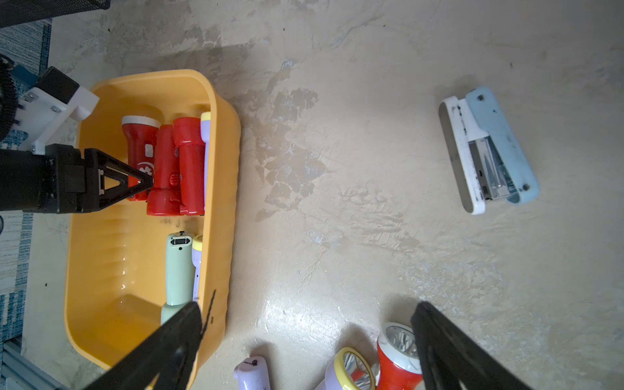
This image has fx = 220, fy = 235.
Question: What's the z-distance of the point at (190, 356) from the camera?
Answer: 88 millimeters

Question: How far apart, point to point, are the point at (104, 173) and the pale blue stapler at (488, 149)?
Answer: 408 millimeters

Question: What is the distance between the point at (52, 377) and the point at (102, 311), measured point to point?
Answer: 288 millimeters

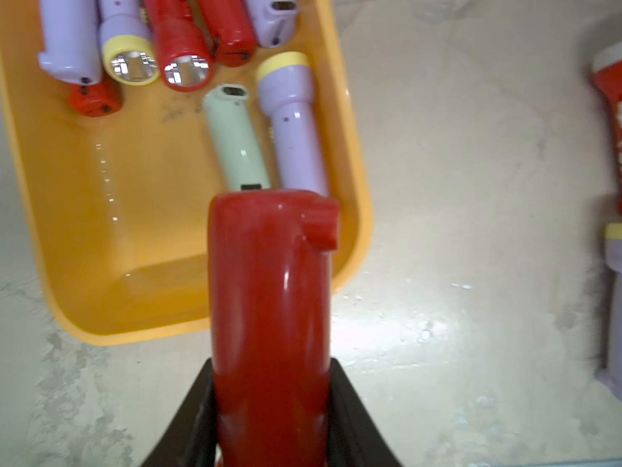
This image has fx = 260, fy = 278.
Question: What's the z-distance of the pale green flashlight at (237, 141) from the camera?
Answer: 196 millimeters

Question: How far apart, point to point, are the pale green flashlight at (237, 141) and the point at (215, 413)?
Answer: 173 millimeters

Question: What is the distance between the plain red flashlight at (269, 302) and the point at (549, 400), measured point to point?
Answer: 291 millimeters

